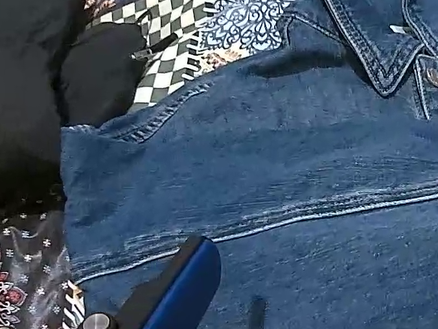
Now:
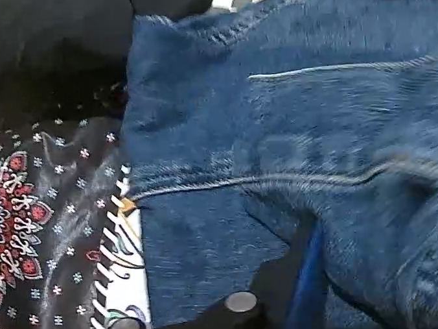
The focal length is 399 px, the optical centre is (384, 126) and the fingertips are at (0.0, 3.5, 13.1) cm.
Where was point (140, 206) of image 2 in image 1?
[82, 289]
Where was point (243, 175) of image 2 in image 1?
[149, 255]
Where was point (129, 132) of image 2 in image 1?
[69, 227]
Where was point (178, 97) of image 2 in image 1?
[104, 193]
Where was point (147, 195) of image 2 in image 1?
[84, 280]
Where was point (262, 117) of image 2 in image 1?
[167, 207]
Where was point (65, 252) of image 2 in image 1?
[40, 328]
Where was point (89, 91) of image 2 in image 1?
[46, 187]
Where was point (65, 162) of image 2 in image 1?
[32, 251]
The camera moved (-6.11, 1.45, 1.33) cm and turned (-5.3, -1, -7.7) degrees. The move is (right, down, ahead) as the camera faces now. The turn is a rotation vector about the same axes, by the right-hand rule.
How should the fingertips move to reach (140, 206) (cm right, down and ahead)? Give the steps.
In image 1: (82, 289)
Lens distortion: too large to triangulate
Depth ~ 15.5 cm
Right of the camera ~ -11.1 cm
Down from the camera ~ 3.6 cm
Offset = (right, down, depth) - fingertips = (-11.1, 3.6, 15.5) - (0.0, 3.5, 13.1) = (-11.1, 0.1, 2.4) cm
Would the fingertips close on that exact spot? no
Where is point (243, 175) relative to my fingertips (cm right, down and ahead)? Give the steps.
In image 1: (149, 255)
Lens distortion: too large to triangulate
Depth ~ 16.4 cm
Right of the camera ~ -6.1 cm
Down from the camera ~ 2.1 cm
Offset = (right, down, depth) - fingertips = (-6.1, 2.1, 16.4) - (0.0, 3.5, 13.1) = (-6.1, -1.4, 3.3) cm
Would the fingertips close on that exact spot? no
